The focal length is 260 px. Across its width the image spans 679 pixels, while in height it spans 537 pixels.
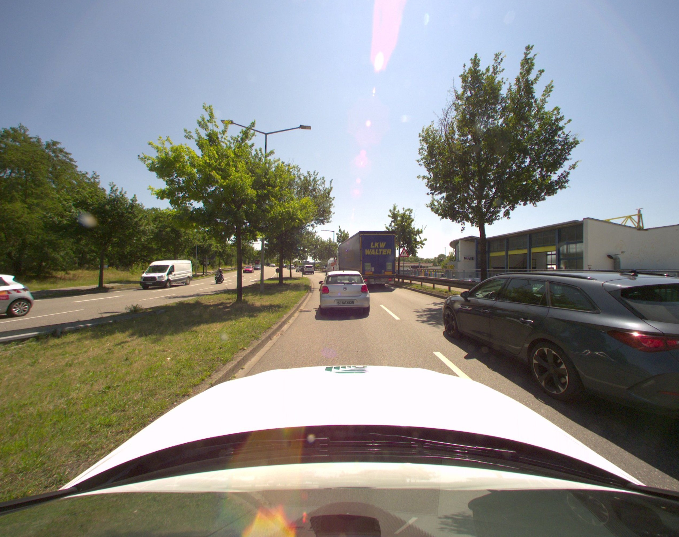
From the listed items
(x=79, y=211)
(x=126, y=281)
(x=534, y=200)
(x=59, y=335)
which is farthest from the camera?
(x=126, y=281)

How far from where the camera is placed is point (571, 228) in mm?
22083

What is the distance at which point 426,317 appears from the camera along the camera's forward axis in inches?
304

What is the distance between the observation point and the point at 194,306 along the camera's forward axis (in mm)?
10185

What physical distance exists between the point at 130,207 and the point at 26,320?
51.8 ft

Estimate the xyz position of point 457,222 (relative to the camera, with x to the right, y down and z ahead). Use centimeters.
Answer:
(575, -223, 1254)

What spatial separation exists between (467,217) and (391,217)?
11.7 m

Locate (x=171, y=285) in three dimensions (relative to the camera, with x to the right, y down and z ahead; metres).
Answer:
(-14.90, 1.45, 23.25)

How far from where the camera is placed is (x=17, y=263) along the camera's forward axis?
83.6 feet

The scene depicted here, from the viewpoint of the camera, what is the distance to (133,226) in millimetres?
21924

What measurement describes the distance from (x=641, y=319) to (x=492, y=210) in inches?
392

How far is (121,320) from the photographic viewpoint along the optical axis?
7.27m

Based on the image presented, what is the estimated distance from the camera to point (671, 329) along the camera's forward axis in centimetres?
210

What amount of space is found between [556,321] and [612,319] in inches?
20.2

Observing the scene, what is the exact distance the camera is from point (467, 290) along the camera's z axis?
15.9 ft

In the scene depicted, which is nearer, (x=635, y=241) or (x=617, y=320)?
(x=617, y=320)

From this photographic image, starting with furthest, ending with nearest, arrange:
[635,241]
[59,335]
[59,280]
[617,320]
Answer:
[59,280], [635,241], [59,335], [617,320]

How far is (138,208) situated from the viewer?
21872 millimetres

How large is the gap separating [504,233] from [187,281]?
3442 cm

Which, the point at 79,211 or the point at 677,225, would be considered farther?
the point at 677,225

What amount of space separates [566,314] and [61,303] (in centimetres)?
1985

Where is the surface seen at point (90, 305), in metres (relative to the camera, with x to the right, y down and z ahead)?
(-11.56, 1.70, 12.24)

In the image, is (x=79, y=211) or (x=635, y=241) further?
(x=635, y=241)
